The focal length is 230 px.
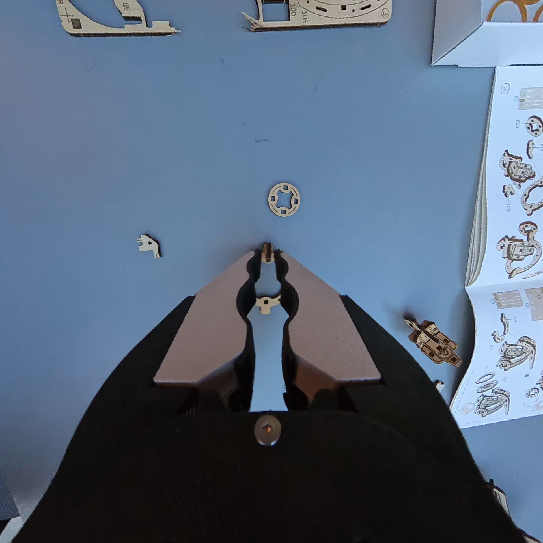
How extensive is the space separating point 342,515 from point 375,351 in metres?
0.042

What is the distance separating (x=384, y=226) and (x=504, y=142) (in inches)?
3.99

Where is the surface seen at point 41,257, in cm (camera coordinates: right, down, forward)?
(-14.6, -0.9, 14.5)

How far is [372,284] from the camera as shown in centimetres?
17.9

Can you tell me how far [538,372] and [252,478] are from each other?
0.301 m

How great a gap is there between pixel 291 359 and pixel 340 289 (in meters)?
0.117

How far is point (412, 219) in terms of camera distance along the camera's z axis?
170 millimetres

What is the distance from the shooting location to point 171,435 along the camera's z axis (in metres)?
0.049

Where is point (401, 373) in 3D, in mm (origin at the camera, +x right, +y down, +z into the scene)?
(38, 29, 66)

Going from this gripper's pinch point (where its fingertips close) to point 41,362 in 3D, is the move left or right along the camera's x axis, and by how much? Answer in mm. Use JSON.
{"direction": "left", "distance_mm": 161}

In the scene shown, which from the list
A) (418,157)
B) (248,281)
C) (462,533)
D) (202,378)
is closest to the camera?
(462,533)

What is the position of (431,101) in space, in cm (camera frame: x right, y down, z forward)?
(10.7, -11.4, 15.3)

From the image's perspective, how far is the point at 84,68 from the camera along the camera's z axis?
126 mm

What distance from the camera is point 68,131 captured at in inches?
5.19

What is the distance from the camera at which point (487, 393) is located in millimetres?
212

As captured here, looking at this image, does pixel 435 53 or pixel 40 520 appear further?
pixel 435 53

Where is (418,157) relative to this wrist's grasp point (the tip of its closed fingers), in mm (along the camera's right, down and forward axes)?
(105, -67, 7)

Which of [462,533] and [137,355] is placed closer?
[462,533]

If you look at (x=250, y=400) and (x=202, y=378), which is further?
(x=250, y=400)

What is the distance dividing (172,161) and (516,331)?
0.292m

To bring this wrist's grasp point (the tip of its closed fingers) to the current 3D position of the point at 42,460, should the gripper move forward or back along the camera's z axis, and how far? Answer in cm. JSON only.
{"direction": "forward", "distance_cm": 2.5}

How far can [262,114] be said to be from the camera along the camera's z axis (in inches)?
5.60

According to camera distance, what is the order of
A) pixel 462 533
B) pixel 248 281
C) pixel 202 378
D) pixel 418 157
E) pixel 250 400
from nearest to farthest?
pixel 462 533 → pixel 202 378 → pixel 248 281 → pixel 418 157 → pixel 250 400

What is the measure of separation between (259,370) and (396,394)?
13.9 centimetres

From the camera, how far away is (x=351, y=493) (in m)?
0.042

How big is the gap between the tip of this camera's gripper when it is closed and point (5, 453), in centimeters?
25.2

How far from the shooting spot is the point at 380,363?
6.8 centimetres
